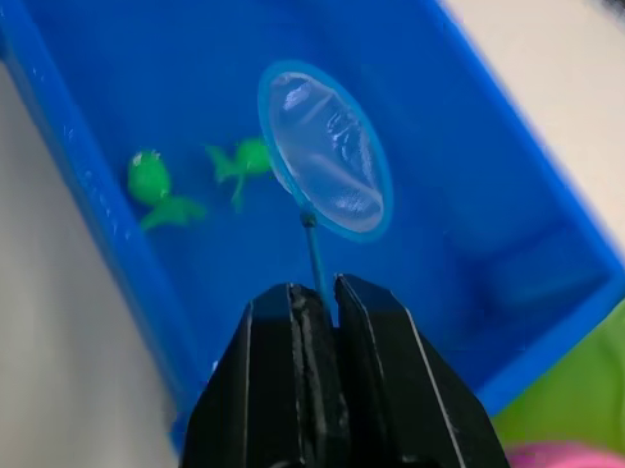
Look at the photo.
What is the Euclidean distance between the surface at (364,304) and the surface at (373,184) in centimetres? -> 14.6
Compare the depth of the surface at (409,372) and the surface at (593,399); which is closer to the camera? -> surface at (409,372)
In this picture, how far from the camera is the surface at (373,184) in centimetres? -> 21.7
